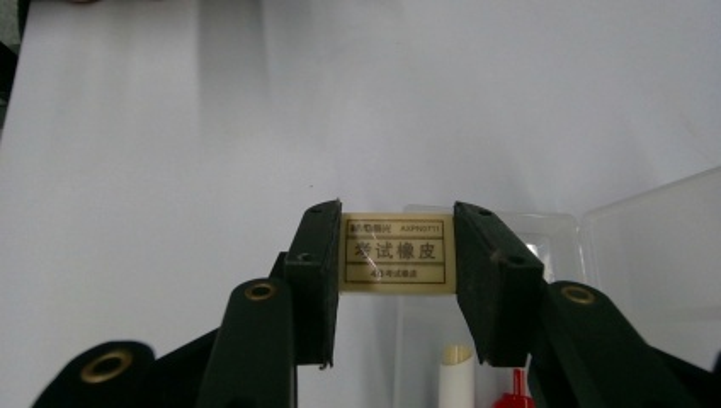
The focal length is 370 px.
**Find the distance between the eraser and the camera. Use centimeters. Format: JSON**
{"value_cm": 8.5}

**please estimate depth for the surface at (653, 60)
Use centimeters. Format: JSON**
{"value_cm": 21.1}

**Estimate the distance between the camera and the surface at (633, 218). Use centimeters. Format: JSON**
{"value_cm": 16.6}

